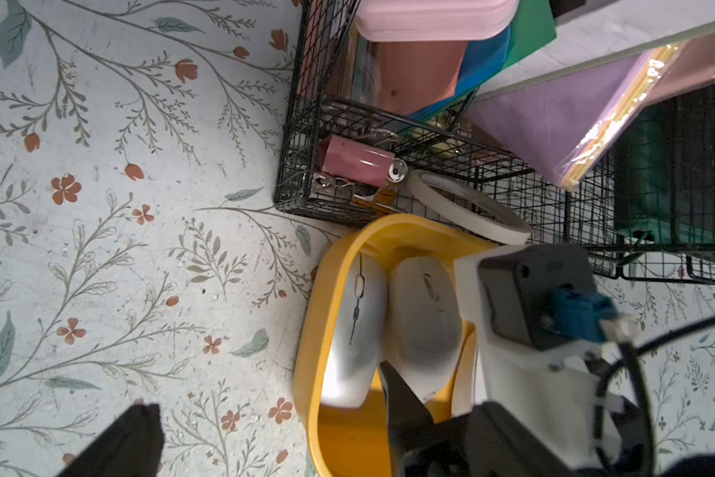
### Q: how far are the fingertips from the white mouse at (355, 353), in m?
~0.170m

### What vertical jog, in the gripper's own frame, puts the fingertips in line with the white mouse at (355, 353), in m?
down 0.110m

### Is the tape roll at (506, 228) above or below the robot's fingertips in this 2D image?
above

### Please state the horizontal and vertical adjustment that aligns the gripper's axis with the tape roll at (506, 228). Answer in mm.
right 129mm; down 31mm

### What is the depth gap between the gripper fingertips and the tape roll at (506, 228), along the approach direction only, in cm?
~14.8cm

